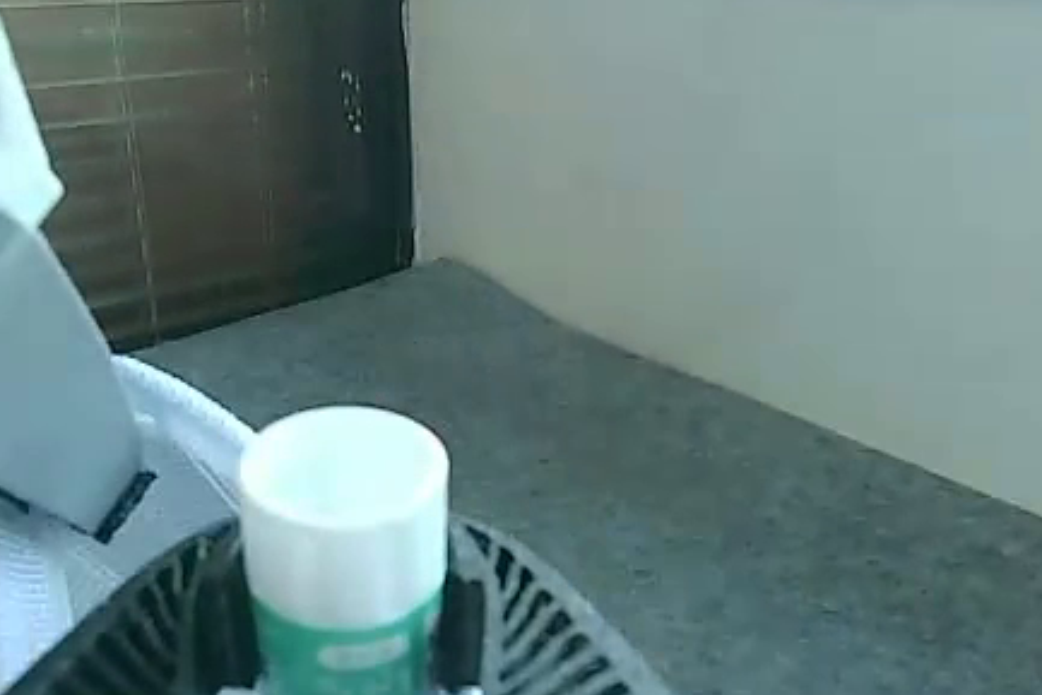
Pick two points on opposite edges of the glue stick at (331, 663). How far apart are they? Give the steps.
Actual span ≈ 1.8 cm
Opposite edges: (263, 663), (431, 663)
Span in pixels = 431 - 263 = 168 px
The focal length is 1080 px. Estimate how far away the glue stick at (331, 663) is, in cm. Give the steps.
Distance = focal length × actual span / span in pixels = 1080 × 1.8 / 168 = 11.6 cm
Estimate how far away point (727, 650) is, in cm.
47.5
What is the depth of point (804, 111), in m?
0.60
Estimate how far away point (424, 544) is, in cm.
11.0
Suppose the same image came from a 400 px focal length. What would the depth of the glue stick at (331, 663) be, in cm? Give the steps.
Distance = focal length × actual span / span in pixels = 400 × 1.8 / 168 = 4.3 cm
